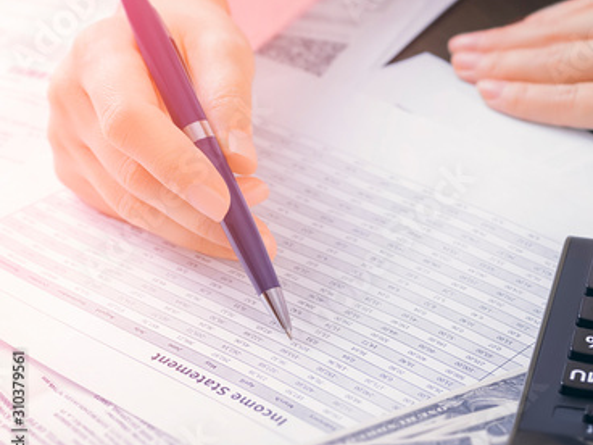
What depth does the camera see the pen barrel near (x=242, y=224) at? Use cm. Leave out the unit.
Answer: 42.3
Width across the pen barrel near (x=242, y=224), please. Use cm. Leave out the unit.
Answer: 1.0
